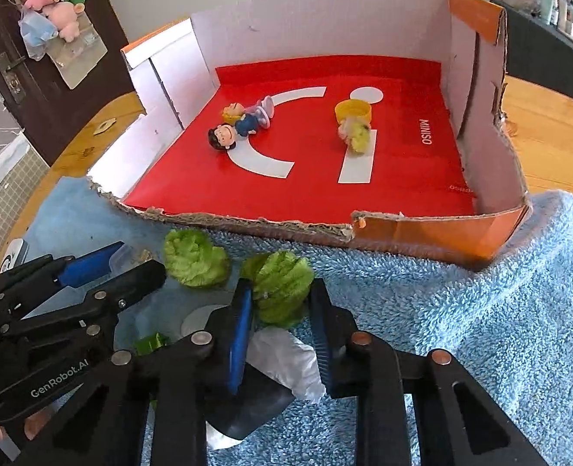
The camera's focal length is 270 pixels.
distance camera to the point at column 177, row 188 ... 19 cm.
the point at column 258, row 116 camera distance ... 21 cm.
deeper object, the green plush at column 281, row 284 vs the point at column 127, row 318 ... The point at column 127, row 318.
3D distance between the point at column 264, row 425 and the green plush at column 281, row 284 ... 7 cm.
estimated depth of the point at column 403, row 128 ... 18 cm.
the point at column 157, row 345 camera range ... 12 cm.
